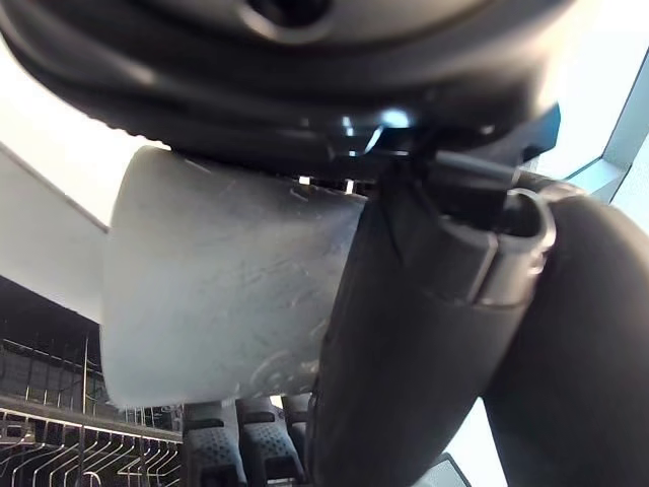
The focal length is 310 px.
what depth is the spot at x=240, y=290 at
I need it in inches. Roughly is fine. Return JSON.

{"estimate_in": 3}

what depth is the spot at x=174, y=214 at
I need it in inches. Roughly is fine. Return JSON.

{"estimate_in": 3}

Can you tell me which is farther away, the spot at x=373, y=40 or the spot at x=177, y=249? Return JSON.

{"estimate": "spot at x=177, y=249"}

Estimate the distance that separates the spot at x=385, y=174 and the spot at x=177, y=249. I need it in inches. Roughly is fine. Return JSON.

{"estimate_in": 2}

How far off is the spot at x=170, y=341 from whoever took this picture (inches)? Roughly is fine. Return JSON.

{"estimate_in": 3}

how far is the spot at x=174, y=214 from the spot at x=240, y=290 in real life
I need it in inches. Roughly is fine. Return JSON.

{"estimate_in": 1}

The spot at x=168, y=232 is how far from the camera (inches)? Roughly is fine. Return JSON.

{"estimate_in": 3}

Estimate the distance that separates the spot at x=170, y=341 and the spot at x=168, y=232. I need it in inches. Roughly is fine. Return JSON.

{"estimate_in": 1}

